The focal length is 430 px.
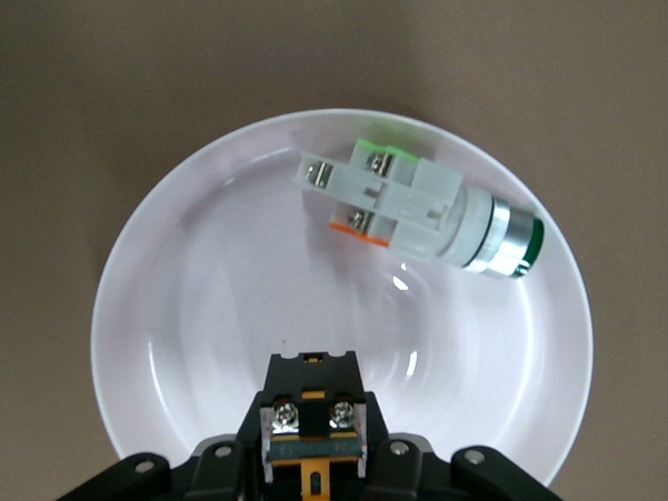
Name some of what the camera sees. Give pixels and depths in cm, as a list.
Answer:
- orange switch [406, 203]: 13.1 cm
- plate [198, 312]: 17.3 cm

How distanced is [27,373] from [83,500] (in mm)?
113

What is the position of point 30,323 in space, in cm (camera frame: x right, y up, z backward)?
(-12.5, -3.0, -17.9)

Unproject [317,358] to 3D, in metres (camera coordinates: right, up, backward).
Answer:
(-0.006, -0.036, -0.144)

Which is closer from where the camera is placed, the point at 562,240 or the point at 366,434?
the point at 366,434

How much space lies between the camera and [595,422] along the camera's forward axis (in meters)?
0.176

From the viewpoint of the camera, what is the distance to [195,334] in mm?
174

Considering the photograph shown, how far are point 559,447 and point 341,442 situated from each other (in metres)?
0.100

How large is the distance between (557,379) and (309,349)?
0.322 feet

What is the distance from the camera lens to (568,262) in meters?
0.151

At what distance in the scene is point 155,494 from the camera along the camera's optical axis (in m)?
0.104

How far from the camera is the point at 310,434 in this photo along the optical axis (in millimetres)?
117

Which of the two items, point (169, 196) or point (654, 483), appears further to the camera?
point (654, 483)

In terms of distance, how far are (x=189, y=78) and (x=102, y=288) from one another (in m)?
0.084

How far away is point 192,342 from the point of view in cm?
17.5

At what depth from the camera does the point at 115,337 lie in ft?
0.548

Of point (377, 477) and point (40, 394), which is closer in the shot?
point (377, 477)

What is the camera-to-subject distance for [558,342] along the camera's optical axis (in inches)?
6.40
